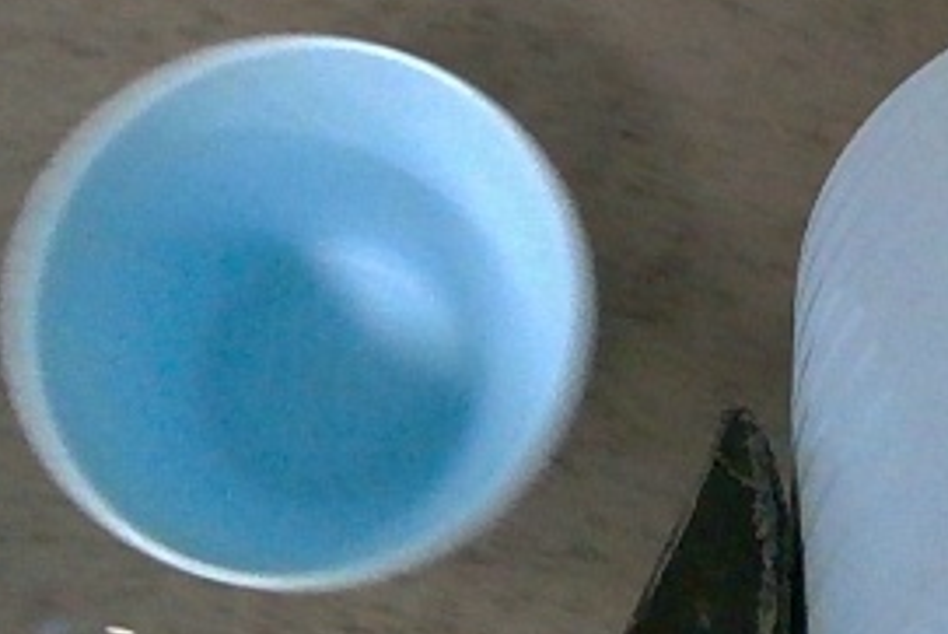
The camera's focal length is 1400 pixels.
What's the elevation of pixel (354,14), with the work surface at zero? About 0.0 inches
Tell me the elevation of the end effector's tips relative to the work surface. About 6.8 inches
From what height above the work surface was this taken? About 10.7 inches
